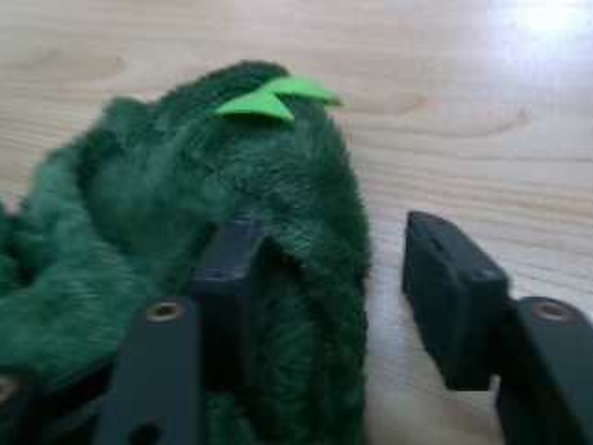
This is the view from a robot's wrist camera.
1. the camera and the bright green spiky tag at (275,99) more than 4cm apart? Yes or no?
Yes.
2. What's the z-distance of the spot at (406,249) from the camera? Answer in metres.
0.09m.
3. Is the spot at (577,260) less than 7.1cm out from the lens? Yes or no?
No.
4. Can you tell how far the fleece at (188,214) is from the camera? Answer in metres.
The camera is 0.10m from the fleece at (188,214).
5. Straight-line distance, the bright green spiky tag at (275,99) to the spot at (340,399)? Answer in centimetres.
Estimated: 7cm.
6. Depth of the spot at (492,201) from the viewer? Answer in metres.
That's 0.12m.
